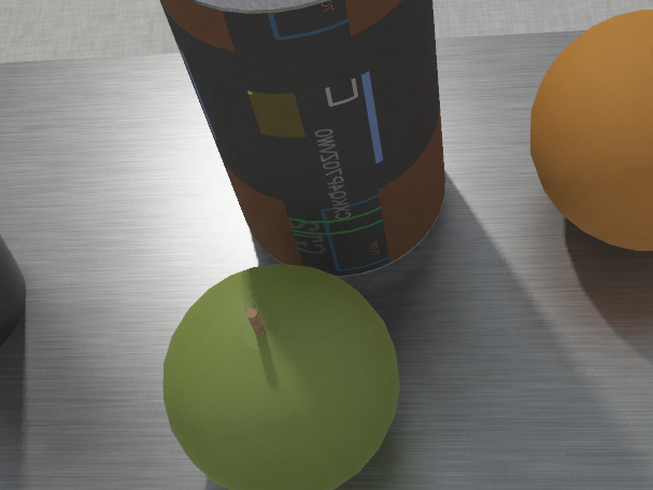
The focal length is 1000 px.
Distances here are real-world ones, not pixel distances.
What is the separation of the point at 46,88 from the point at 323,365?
0.622 ft

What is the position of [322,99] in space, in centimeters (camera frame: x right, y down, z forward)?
(-0.1, -3.4, 23.5)

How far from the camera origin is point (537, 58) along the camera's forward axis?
0.345 metres

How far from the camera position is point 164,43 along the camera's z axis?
695 mm

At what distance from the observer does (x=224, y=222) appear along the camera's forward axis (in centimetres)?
32.8

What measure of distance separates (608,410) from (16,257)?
194 mm

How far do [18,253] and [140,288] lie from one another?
1.83 inches

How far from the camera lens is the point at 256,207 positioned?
0.287 meters

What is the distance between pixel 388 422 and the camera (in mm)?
254

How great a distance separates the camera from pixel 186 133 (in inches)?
13.78

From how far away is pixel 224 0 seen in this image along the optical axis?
0.212 m

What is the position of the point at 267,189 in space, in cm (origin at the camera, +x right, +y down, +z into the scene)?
(-1.6, -1.5, 27.2)

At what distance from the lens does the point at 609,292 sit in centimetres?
29.5

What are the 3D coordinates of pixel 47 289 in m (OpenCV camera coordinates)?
(-0.090, 0.014, 0.324)

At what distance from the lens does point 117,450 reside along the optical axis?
0.954 ft
